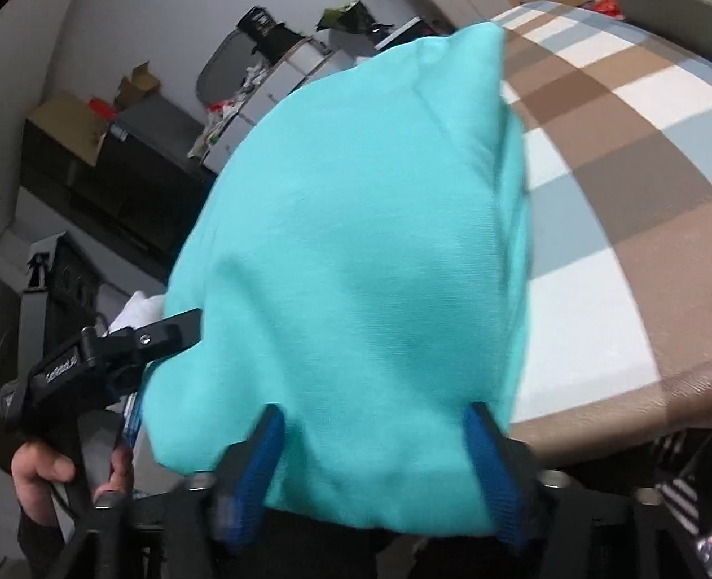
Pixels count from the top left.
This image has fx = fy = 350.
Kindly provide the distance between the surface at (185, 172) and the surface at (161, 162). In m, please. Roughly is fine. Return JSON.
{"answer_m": 0.16}

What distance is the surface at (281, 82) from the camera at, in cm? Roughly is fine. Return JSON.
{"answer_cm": 140}

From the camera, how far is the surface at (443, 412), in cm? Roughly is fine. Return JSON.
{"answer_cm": 11}

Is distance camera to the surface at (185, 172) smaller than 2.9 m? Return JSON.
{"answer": true}

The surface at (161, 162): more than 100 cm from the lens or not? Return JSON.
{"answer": true}

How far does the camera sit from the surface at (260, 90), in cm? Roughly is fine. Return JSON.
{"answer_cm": 142}

